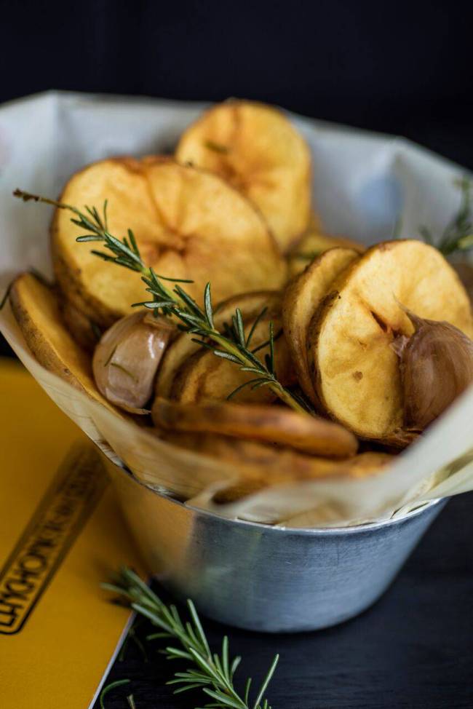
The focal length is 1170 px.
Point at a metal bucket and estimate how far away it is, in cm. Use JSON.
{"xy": [267, 561], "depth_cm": 29.9}
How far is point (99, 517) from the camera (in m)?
0.358
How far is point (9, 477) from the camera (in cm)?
36.7
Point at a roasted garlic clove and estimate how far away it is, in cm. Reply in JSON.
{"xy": [131, 359], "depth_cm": 30.8}
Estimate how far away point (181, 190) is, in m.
0.358
